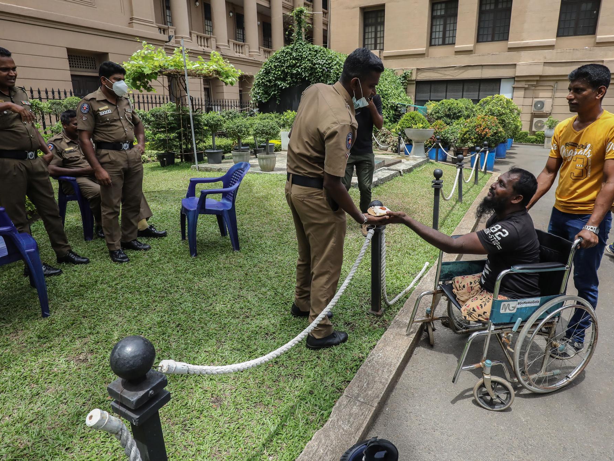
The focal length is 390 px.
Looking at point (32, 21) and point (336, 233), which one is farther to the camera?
point (32, 21)

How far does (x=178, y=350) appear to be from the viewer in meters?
2.99

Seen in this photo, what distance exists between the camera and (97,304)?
142 inches

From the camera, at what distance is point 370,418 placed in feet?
7.90

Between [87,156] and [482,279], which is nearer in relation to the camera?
[482,279]

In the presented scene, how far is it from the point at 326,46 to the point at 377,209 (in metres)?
32.7

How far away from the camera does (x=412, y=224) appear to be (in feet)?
8.56

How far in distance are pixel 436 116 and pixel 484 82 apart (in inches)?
326

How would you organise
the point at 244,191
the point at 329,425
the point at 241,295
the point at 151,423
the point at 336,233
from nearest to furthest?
the point at 151,423 < the point at 329,425 < the point at 336,233 < the point at 241,295 < the point at 244,191

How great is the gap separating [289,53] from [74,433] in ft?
53.0

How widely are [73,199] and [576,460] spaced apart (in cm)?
596

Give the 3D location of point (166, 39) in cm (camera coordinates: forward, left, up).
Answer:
(1880, 690, 937)

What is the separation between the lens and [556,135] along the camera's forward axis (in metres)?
3.34

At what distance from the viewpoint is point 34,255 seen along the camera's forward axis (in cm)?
336

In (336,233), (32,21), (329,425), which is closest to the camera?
(329,425)

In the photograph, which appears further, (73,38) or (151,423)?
(73,38)

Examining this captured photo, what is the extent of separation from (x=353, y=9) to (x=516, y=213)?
26554mm

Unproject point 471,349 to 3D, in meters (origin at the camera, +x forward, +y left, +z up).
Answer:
(3.27, -1.37, -0.99)

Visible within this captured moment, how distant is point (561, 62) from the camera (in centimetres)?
2051

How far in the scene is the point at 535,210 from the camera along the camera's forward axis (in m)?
7.79

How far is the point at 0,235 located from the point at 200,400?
7.64 ft

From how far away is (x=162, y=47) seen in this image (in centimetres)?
1896

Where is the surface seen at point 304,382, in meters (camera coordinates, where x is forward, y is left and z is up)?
(2.70, 0.02, -1.06)
